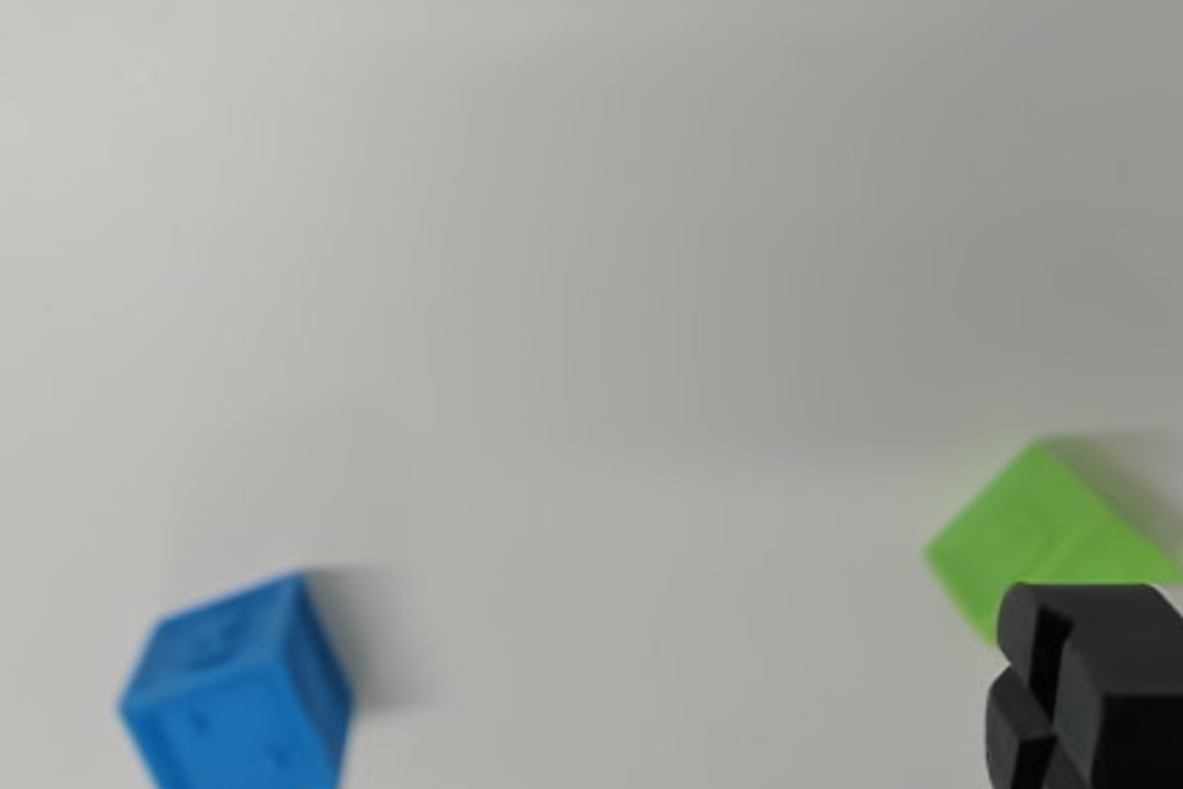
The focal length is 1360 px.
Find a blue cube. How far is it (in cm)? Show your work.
Position in the image: (235, 706)
Edge pixels: (138, 745), (342, 674)
Apparent span = sqrt((342 - 138)**2 + (745 - 674)**2) = 216 px
Actual span ~ 6.9 cm
Distance = focal length * actual span / apparent span = 1360 * 6.9 / 216 = 43.4 cm
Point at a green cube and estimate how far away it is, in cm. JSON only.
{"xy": [1038, 529], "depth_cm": 40.8}
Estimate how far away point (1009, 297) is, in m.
0.437
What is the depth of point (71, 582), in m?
0.468
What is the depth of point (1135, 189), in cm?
42.9
